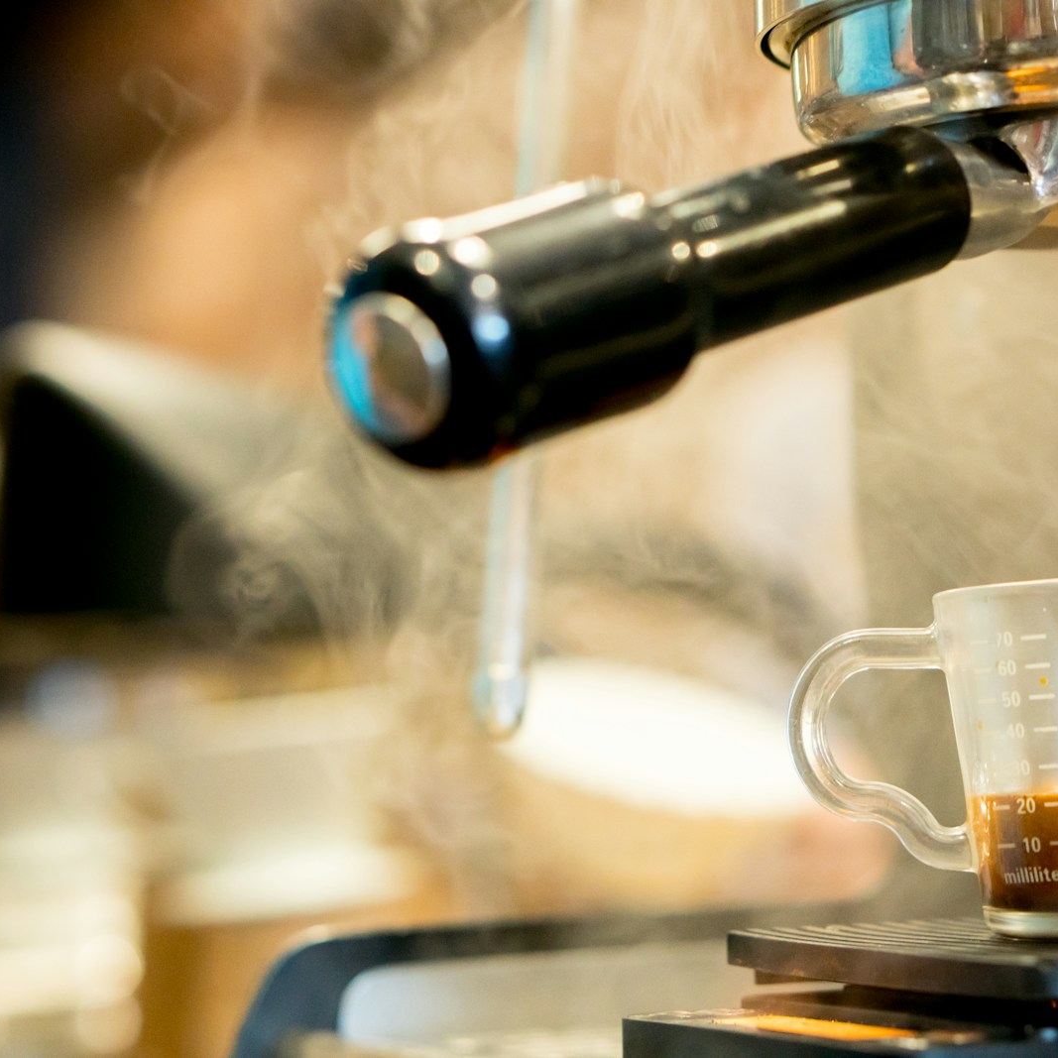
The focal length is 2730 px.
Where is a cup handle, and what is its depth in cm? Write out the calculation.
Pixel: (836, 777)
Endpoints: (833, 642), (934, 867)
Apparent size = √((934 - 833)² + (867 - 642)²) = 247 px
Physical size ≈ 4.3 cm
Depth = focal length × physical size / apparent size = 2730 × 4.3 / 247 = 47.5 cm
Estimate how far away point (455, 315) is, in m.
0.352
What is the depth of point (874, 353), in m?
0.636
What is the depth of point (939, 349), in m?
0.615
